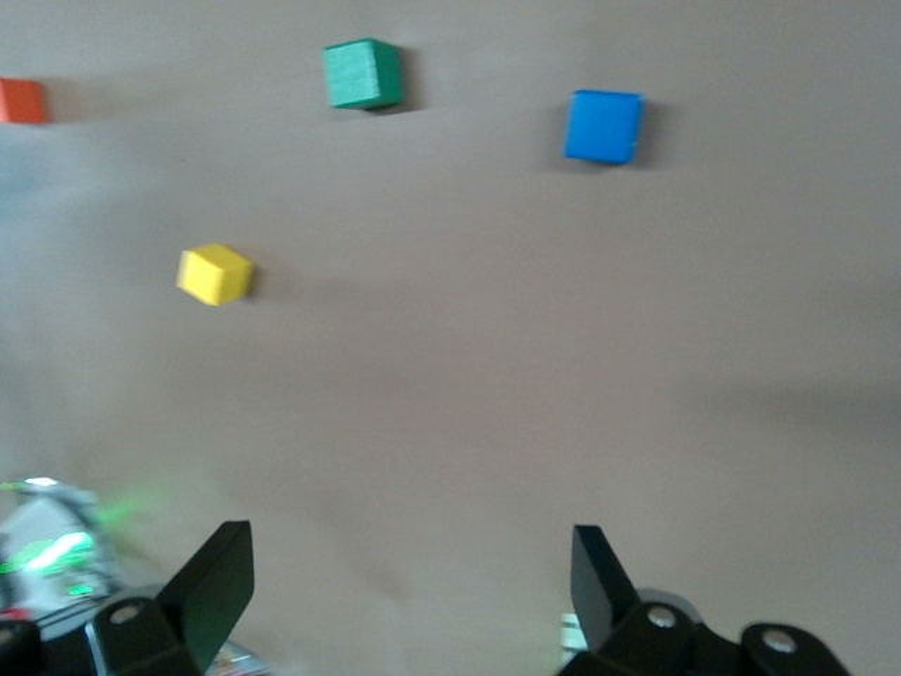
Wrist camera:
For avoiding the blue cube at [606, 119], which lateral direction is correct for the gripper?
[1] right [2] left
2
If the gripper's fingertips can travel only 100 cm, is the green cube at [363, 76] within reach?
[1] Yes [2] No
1
